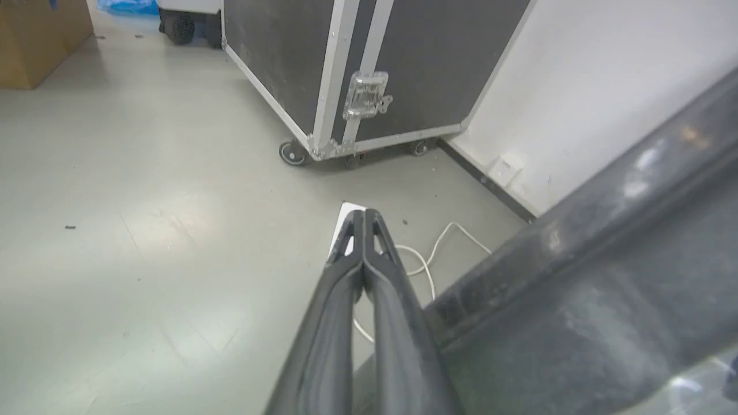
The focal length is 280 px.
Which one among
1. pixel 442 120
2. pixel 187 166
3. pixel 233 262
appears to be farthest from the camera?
pixel 442 120

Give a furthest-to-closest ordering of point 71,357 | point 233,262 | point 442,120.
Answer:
point 442,120, point 233,262, point 71,357

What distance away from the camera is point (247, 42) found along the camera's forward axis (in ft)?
3.285

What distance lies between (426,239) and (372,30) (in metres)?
0.605

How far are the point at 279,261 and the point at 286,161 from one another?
1.405ft

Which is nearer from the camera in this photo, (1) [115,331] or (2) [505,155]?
(1) [115,331]

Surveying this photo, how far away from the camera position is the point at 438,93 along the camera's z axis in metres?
0.945

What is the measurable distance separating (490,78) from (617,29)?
389mm

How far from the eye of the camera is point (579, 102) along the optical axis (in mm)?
862

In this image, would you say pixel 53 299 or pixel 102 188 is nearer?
pixel 53 299

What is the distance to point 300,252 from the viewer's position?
2.491 ft

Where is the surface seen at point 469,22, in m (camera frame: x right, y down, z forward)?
(0.297, -0.516, 0.790)

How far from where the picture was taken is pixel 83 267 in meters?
0.595

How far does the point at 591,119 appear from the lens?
0.846 m

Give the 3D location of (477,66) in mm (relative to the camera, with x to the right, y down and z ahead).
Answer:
(384, -466, 956)

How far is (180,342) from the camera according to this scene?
0.539 m

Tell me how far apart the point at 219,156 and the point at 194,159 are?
0.079m

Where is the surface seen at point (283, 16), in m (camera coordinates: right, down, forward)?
(-0.224, -0.504, 0.750)

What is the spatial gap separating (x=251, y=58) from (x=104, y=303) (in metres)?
0.864

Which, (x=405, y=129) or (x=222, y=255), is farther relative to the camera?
(x=405, y=129)

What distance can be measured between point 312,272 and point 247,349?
223 millimetres

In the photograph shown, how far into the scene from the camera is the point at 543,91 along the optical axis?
3.086 feet

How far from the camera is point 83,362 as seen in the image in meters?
0.474
